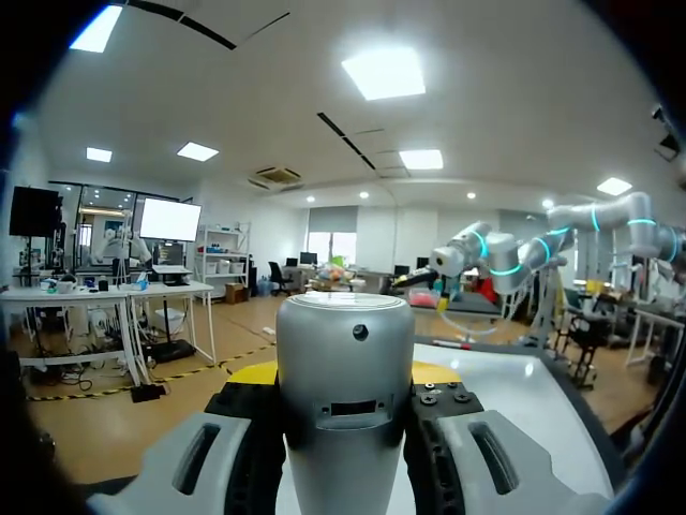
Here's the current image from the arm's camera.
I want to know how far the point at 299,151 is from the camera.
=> The camera is 305.6cm from the point at 299,151.
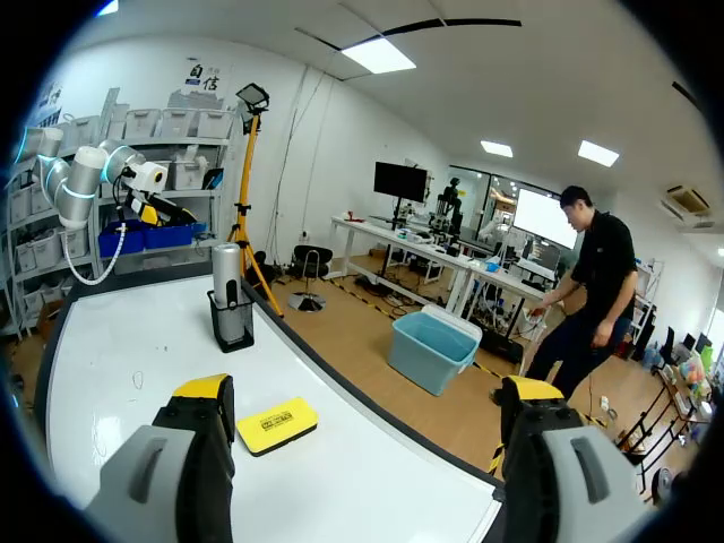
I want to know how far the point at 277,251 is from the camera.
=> The camera is 278.9cm from the point at 277,251.
